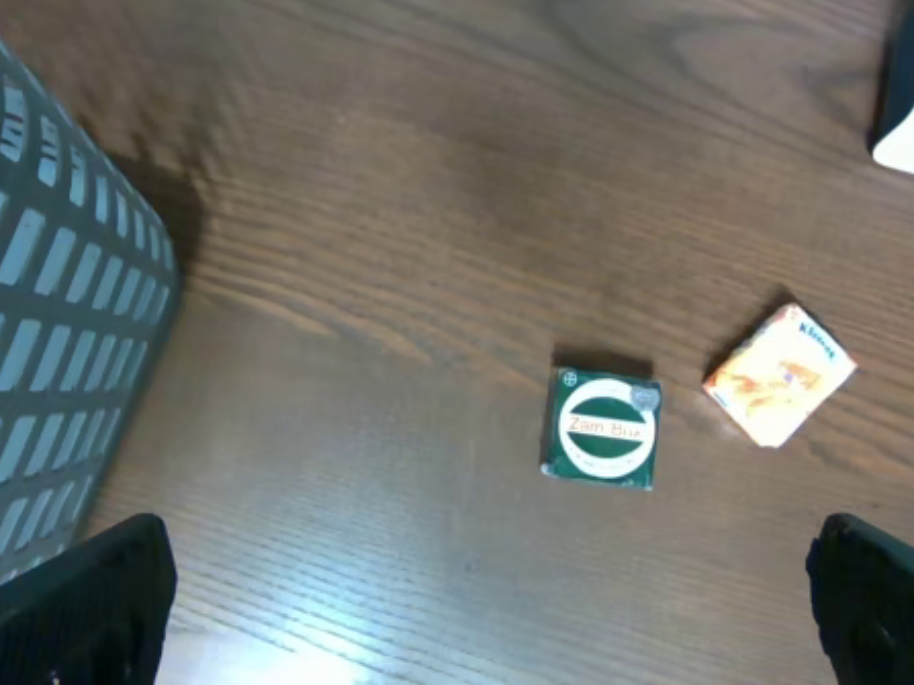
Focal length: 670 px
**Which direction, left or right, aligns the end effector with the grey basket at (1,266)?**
Left, that's it.

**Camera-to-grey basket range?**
Around 20.6cm.

